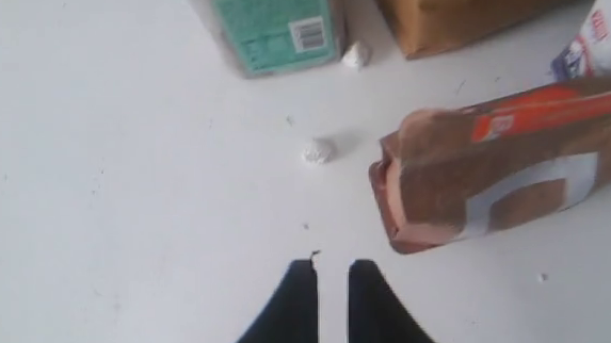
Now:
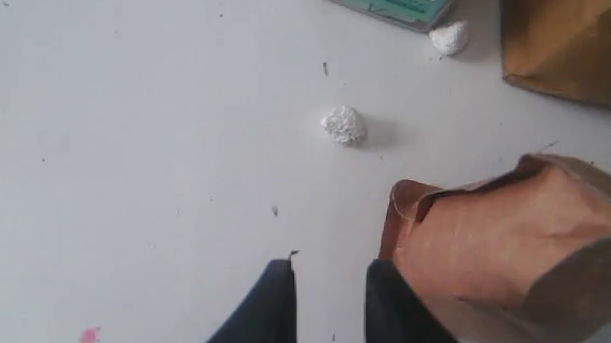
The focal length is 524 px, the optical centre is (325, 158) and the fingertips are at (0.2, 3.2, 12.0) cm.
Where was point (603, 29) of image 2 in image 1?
[427, 10]
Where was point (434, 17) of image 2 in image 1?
[336, 51]
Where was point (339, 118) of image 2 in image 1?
[311, 149]
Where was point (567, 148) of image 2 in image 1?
[474, 81]
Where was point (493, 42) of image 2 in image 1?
[388, 40]
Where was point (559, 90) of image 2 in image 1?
[444, 47]
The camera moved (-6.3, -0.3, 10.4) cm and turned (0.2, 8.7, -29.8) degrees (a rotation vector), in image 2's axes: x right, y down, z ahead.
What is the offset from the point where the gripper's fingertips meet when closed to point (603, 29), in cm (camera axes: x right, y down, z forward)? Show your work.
Same point in image 1: (427, 10)
Lens distortion: small
Without the rotation = (427, 10) rotated by (-0.2, -8.7, 29.8) degrees = (407, 64)
Shift in x = 407 - 603 = -196 px
Pixels from centre = 407 - 325 = 82 px
Depth = (focal length * move right - pixels from centre * move ahead) / shift = (524 * (-6.3) - 82 * 10.4) / (-196) = (-3301.2 - 852.8) / (-196) = -4154 / (-196) = 21.2 cm
Right of the camera = (x - centre x) * depth / focal length = (603 - 325) * 21.2 / 524 = 11.2 cm
Down from the camera = (y - centre y) * depth / focal length = (29 - 158) * 21.2 / 524 = -5.2 cm
From the fingertips = (right, down, depth) - fingertips = (11.2, -5.2, 21.2) - (0.2, 3.2, 12.0) = (11.0, -8.4, 9.2) cm
If I closed now, would that point be between the fingertips? no
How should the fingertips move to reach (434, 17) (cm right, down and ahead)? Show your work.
Same point in image 1: (336, 51)
Lens distortion: small
Without the rotation = (336, 51) rotated by (-0.2, -8.7, 29.8) degrees = (311, 52)
Shift in x = 311 - 434 = -123 px
Pixels from centre = 311 - 325 = -14 px
Depth = (focal length * move right - pixels from centre * move ahead) / shift = (524 * (-6.3) - (-14) * 10.4) / (-123) = (-3301.2 - (-145.6)) / (-123) = -3155.6 / (-123) = 25.7 cm
Right of the camera = (x - centre x) * depth / focal length = (434 - 325) * 25.7 / 524 = 5.3 cm
Down from the camera = (y - centre y) * depth / focal length = (17 - 158) * 25.7 / 524 = -6.9 cm
From the fingertips = (right, down, depth) - fingertips = (5.3, -6.9, 25.7) - (0.2, 3.2, 12.0) = (5.1, -10.1, 13.7) cm
If I closed now, would that point be between the fingertips? no
